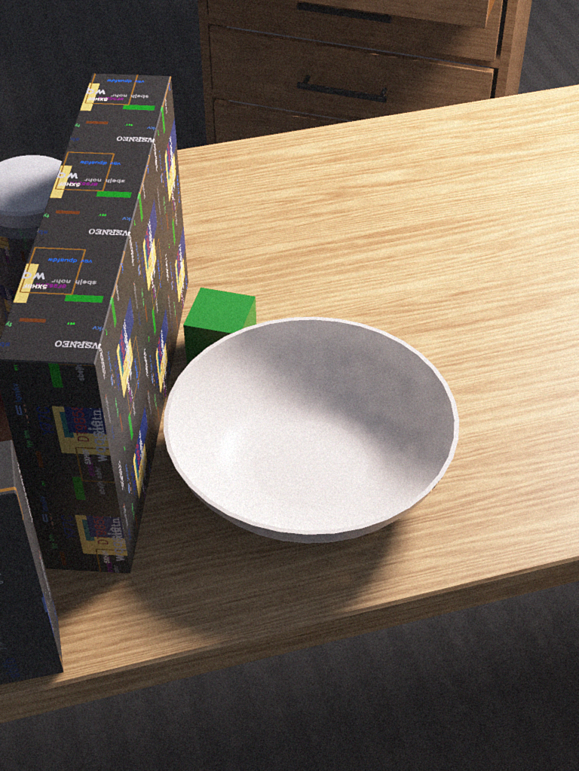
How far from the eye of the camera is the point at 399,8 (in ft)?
5.65

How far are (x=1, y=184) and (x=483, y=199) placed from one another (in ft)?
1.38

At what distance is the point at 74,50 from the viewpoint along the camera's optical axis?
2530 millimetres

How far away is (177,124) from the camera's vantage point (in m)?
2.34

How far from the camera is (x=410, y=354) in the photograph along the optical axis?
0.84 m

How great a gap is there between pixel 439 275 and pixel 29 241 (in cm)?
33.1

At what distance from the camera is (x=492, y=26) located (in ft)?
6.14

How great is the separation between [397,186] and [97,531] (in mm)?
469

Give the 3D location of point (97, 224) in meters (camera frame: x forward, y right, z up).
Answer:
(0.720, -0.115, 0.097)

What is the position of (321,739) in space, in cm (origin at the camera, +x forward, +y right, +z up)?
(142.8, 3.8, -42.2)

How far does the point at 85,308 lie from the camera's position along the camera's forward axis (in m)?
0.67

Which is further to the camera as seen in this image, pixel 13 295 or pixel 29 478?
pixel 13 295

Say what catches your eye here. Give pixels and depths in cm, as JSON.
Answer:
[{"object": "box", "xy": [99, 326], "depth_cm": 65.8}]

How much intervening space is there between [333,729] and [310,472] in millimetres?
705

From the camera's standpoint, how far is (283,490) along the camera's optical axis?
816 millimetres

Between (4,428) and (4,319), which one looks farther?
(4,319)

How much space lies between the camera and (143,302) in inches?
30.43
